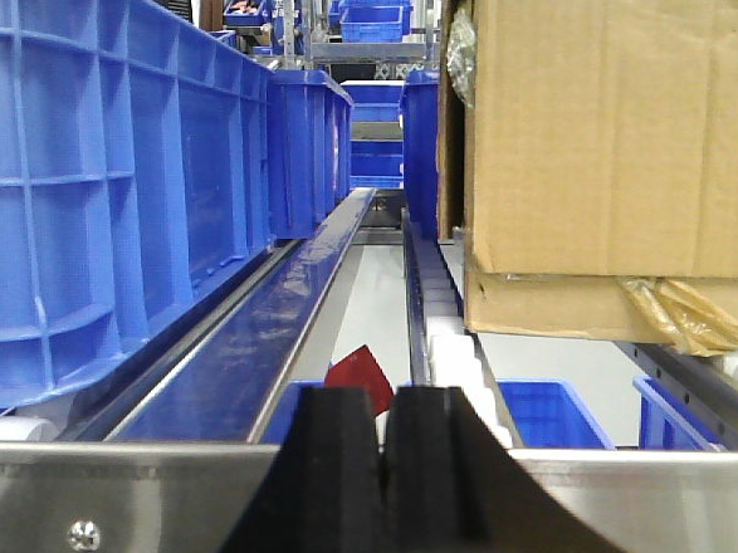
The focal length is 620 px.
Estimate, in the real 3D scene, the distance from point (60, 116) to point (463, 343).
20.4 cm
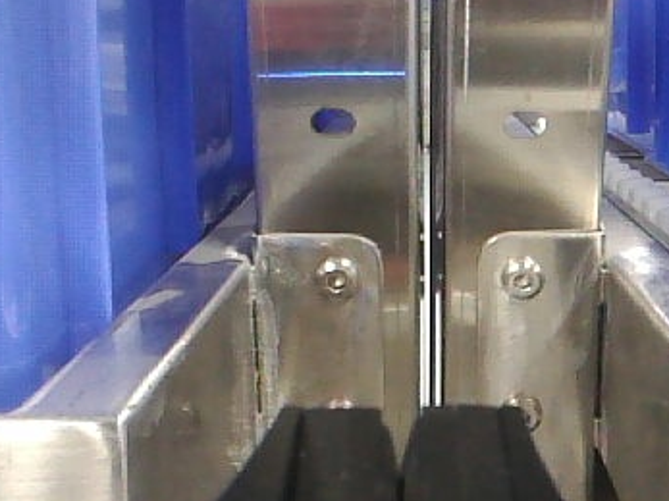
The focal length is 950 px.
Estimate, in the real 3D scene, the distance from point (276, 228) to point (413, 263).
4.4 cm
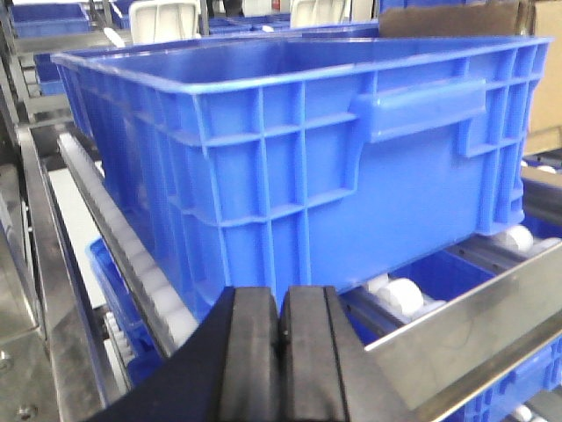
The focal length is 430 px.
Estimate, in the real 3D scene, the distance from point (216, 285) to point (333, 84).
14.0 cm
